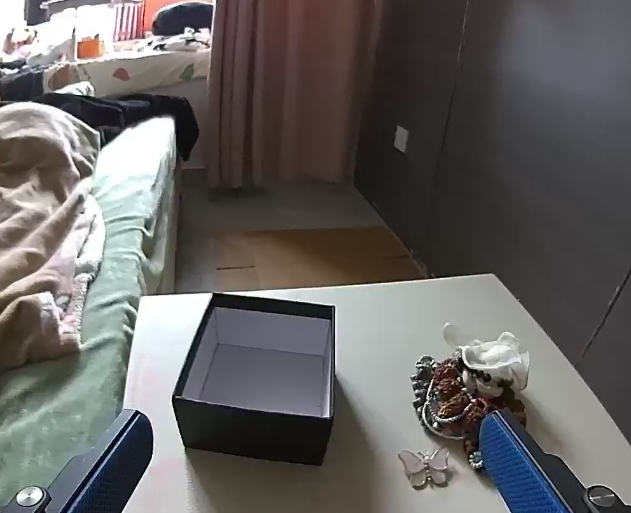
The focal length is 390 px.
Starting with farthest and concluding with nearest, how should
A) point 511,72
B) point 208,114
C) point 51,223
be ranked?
1. point 208,114
2. point 511,72
3. point 51,223

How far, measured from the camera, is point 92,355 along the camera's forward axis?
0.319 meters

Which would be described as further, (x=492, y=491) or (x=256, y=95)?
(x=256, y=95)

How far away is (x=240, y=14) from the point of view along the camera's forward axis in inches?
50.66

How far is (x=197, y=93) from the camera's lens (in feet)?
5.010

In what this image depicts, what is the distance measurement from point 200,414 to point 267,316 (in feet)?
0.375

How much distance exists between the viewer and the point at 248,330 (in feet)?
1.089

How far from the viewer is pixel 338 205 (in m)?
1.689

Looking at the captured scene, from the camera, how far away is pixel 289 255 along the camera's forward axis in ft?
4.360

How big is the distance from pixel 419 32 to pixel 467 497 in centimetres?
141.1

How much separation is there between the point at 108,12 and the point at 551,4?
220.9 centimetres

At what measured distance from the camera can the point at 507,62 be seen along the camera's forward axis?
0.831m

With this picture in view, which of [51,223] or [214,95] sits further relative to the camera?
[214,95]

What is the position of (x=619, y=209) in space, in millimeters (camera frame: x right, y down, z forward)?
(572, -107, 574)

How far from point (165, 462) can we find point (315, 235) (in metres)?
1.249

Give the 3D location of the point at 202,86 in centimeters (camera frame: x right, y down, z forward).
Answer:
(-47.5, -73.6, 151.8)

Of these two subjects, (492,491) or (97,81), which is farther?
(97,81)

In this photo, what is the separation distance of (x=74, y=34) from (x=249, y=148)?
1026 mm

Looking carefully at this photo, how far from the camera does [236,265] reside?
1.252 metres

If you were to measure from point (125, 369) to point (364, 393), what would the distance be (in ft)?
0.738

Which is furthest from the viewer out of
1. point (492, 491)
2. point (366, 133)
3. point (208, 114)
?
point (366, 133)

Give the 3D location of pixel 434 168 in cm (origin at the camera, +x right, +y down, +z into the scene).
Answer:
(38.6, -29.0, 121.7)

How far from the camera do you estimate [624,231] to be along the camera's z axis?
56.6cm
